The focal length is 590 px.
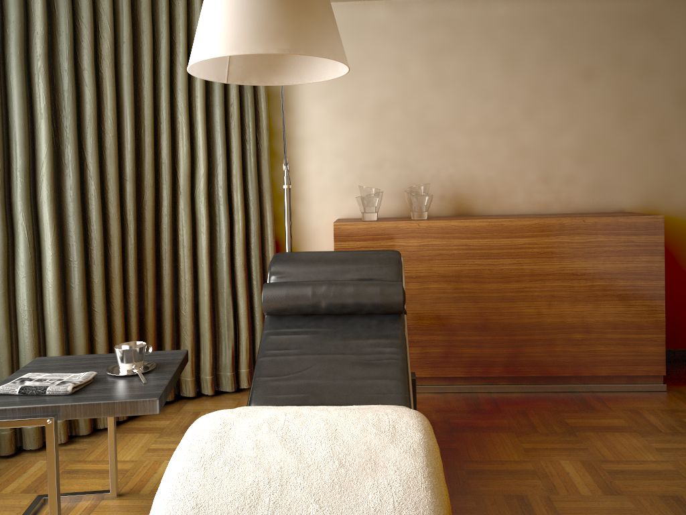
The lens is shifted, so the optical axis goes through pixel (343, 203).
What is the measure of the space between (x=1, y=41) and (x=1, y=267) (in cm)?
94

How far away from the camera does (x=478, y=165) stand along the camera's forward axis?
11.3 feet

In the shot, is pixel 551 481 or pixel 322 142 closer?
pixel 551 481

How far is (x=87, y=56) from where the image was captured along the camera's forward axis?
2.64 metres

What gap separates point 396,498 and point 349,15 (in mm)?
2842

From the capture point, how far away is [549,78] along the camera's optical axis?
342 cm

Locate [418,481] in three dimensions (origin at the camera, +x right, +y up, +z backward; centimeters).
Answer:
(16, -58, -124)

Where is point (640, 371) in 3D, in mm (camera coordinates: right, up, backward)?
(1510, -848, -3008)

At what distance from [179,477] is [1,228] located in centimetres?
161

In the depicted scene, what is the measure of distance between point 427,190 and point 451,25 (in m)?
1.02

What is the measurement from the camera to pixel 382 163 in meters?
3.49

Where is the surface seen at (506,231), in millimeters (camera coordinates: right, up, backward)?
(837, -137, -3024)

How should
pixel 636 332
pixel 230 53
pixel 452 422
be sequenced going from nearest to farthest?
pixel 230 53, pixel 452 422, pixel 636 332

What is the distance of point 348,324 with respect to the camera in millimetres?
2352

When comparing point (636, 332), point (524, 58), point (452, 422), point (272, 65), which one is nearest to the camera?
point (272, 65)

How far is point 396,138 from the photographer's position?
348cm

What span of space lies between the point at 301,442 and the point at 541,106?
105 inches

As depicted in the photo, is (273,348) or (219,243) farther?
(219,243)

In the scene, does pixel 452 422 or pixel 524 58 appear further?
pixel 524 58

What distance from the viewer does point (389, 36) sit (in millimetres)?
3463

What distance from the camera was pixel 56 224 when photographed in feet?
8.34

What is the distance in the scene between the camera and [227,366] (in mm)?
3113

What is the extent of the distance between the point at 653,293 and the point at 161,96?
2659 millimetres
